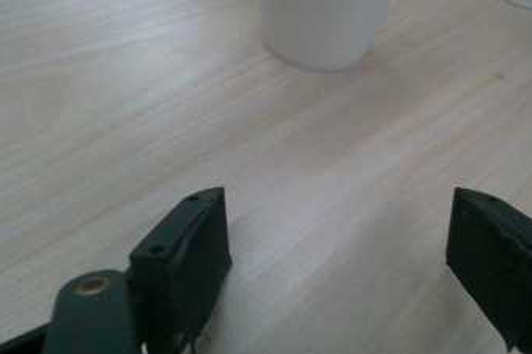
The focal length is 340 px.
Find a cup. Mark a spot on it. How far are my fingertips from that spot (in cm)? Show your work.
Where the fingertips would meet: pixel (334, 211), depth ≈ 11.4 cm
Cup: pixel (323, 30), depth ≈ 15.0 cm
Ahead = object depth − fingertip depth = 15.0 − 11.4 = 3.6 cm
Right of the fingertips ≈ -0.2 cm
Down from the fingertips ≈ -7.7 cm
Straight-line distance = √(ahead² + right² + down²) = √(3.6² + (-0.2)² + (-7.7)²) = 8.5 cm
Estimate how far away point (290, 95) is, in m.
0.154
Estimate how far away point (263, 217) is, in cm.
12.0
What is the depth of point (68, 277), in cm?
10.1
